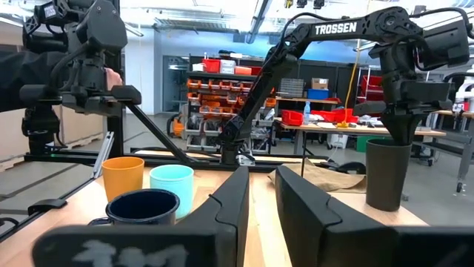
fingertips → the orange cup = 410 millimeters
